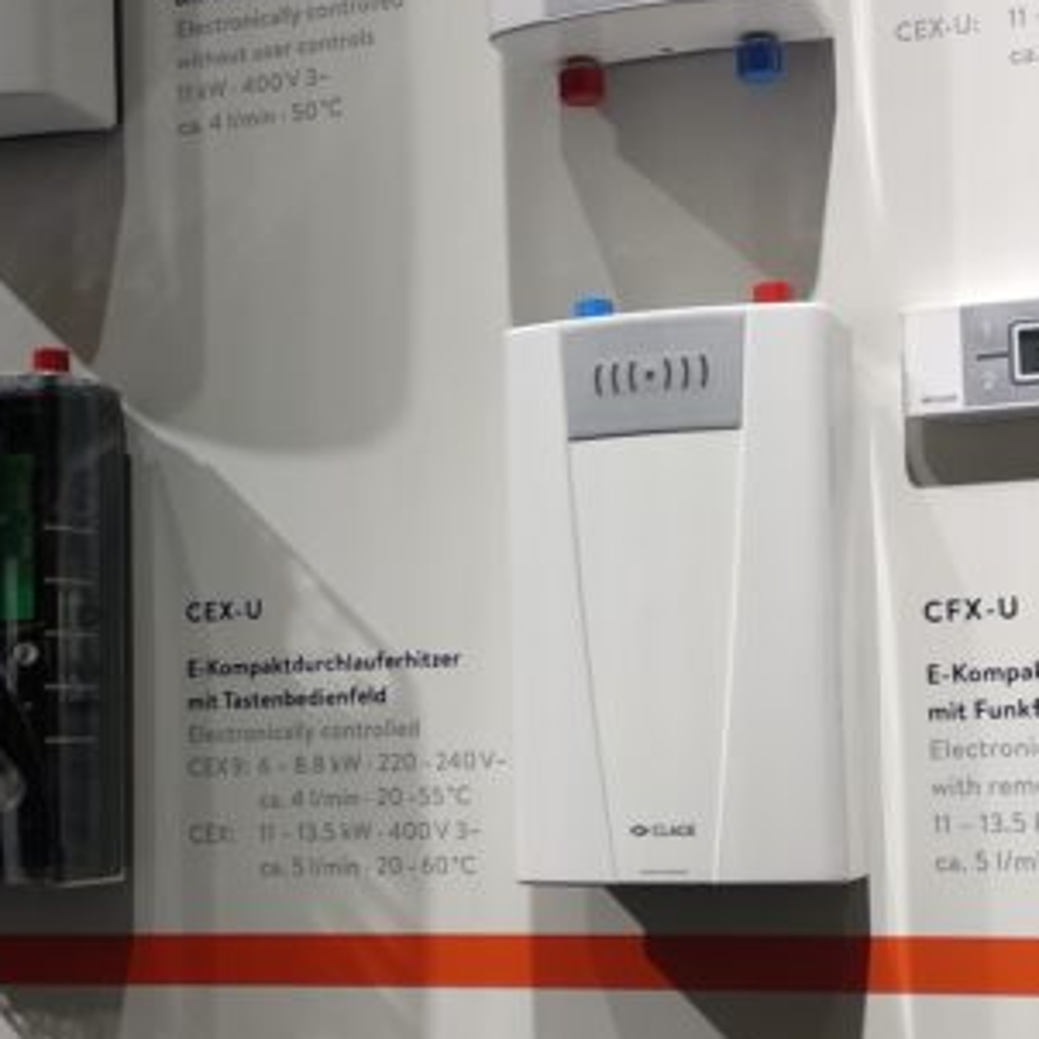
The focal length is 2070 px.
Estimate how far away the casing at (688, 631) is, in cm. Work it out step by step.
Endpoints: (677, 309), (692, 886)
True size ≈ 30.8 cm
Size in pixels = sqrt((692 - 677)^2 + (886 - 309)^2) = 577 px
Depth = focal length * true size / size in pixels = 2070 * 30.8 / 577 = 110.5 cm
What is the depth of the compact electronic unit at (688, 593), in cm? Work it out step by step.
Endpoints: (677, 310), (695, 887)
True size ≈ 30.9 cm
Size in pixels = sqrt((695 - 677)^2 + (887 - 310)^2) = 577 px
Depth = focal length * true size / size in pixels = 2070 * 30.9 / 577 = 110.9 cm
